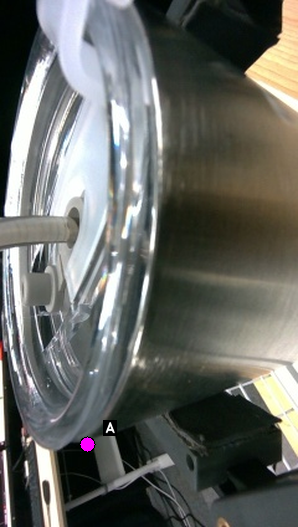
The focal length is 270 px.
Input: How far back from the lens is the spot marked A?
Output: Around 1.82 m
